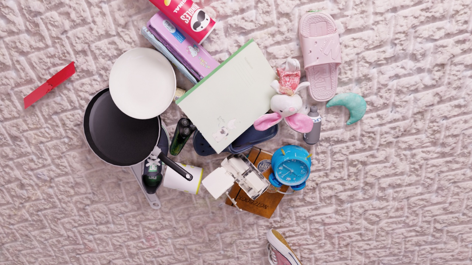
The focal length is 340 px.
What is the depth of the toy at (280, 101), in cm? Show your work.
Opposite edges: (293, 58), (293, 130)
Actual span ≈ 18.4 cm
Span in pixels = 130 − 58 = 72 px
Distance = focal length × actual span / span in pixels = 340 × 18.4 / 72 = 86.9 cm
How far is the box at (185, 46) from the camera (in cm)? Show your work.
Opposite edges: (148, 21), (209, 73)
Actual span ≈ 20.0 cm
Span in pixels = √((209 − 148)² + (73 − 21)²) = 80 px
Distance = focal length × actual span / span in pixels = 340 × 20.0 / 80 = 85.0 cm
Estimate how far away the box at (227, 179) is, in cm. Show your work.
Opposite edges: (215, 199), (253, 164)
Actual span ≈ 14.3 cm
Span in pixels = √((253 − 215)² + (199 − 164)²) = 52 px
Distance = focal length × actual span / span in pixels = 340 × 14.3 / 52 = 93.5 cm
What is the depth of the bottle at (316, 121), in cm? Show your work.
Opposite edges: (316, 106), (308, 144)
Actual span ≈ 10.8 cm
Span in pixels = √((316 − 308)² + (144 − 106)²) = 39 px
Distance = focal length × actual span / span in pixels = 340 × 10.8 / 39 = 94.2 cm
